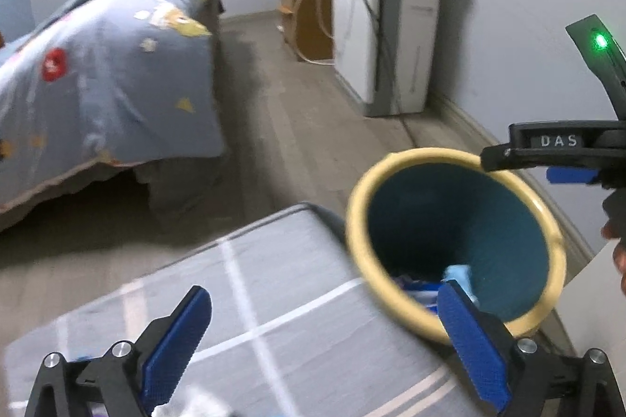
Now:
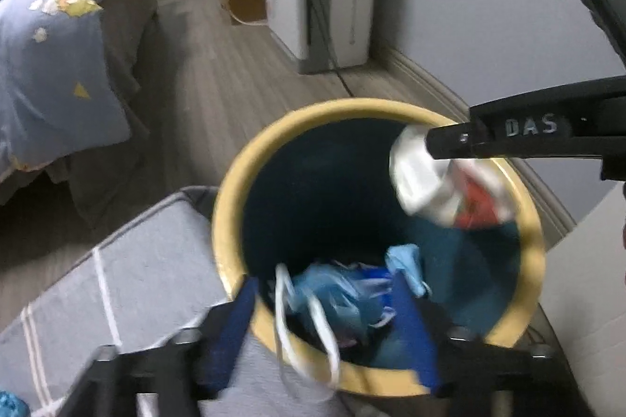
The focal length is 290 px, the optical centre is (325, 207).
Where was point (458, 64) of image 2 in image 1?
[504, 117]
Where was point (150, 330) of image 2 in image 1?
[284, 305]
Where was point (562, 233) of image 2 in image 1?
[583, 264]
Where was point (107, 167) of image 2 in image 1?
[190, 178]
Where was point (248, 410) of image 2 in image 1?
[364, 362]
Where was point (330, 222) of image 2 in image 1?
[402, 244]
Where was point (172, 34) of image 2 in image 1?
[239, 63]
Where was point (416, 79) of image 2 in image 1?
[467, 129]
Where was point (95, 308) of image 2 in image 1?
[222, 287]
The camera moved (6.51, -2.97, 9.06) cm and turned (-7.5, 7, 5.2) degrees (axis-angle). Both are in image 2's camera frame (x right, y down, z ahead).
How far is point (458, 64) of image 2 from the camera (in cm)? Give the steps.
Match in image 1: (504, 117)
Lens distortion: too large to triangulate
Depth ≈ 58.4 cm
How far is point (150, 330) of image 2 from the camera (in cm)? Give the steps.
Match in image 1: (284, 305)
Lens distortion: too large to triangulate
Depth ≈ 17.3 cm
